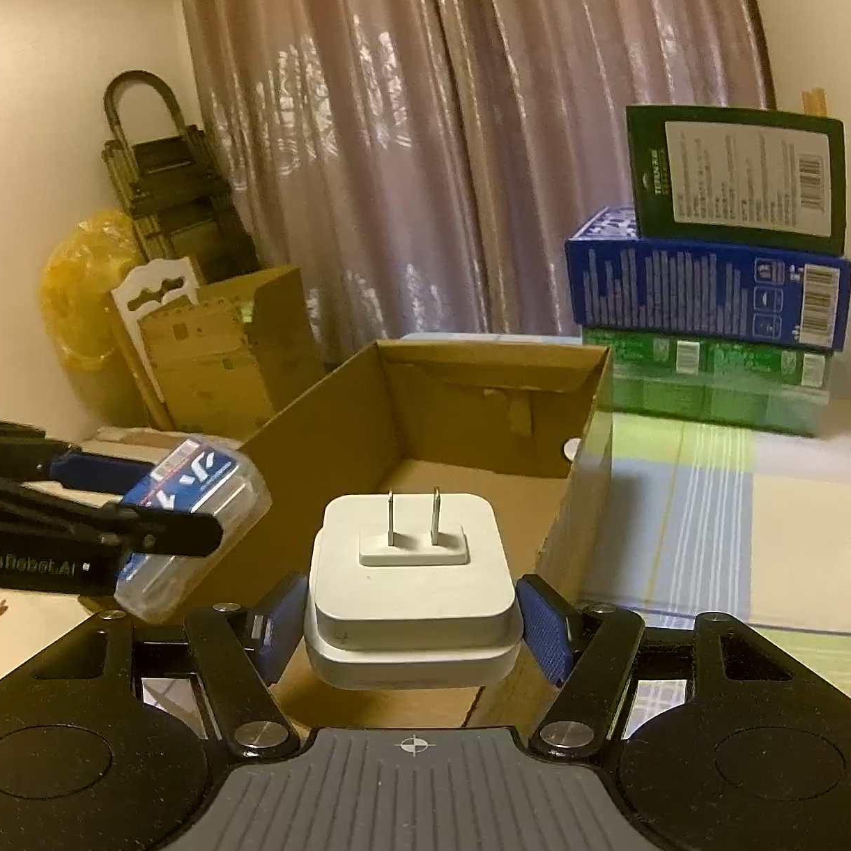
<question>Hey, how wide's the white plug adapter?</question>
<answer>50 millimetres.</answer>
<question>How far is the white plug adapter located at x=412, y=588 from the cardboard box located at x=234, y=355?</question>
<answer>1173 millimetres.</answer>
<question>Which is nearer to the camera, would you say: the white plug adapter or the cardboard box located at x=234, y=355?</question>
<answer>The white plug adapter.</answer>
